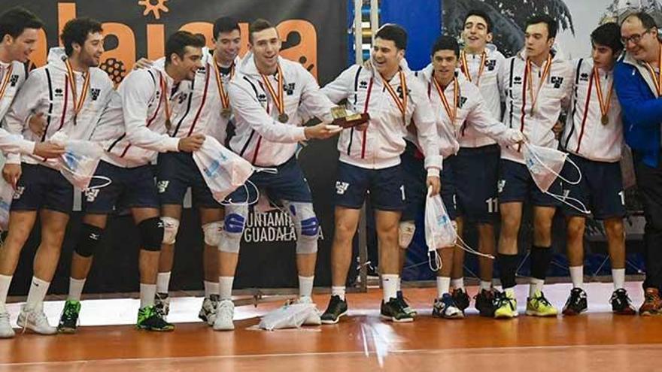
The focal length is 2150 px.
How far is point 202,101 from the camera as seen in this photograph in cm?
1376

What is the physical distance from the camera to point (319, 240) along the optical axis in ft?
49.8

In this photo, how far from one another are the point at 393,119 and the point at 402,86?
22 cm

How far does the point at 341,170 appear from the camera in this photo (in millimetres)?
13942

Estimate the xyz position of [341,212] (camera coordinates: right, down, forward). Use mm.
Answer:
(66, 170, 13882)

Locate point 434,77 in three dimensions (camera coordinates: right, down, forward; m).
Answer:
(0.69, -0.73, 14.39)

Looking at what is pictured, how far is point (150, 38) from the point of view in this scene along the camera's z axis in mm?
14783

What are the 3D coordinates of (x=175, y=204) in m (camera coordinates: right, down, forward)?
(-0.99, 0.11, 13.66)

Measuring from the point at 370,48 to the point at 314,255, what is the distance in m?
2.17

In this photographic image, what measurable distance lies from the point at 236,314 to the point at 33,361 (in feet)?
13.7

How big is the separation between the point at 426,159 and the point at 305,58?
1.54 meters

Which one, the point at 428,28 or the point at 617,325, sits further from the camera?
the point at 428,28

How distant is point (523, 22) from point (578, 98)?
1.54 m

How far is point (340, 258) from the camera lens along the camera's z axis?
45.5ft

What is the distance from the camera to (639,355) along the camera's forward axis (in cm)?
1071

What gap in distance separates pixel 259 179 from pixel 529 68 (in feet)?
6.82

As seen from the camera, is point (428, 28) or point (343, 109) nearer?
point (343, 109)

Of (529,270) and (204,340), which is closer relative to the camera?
(204,340)

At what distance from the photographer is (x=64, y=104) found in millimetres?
13131

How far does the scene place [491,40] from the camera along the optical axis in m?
15.5

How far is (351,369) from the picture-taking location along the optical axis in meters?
10.2
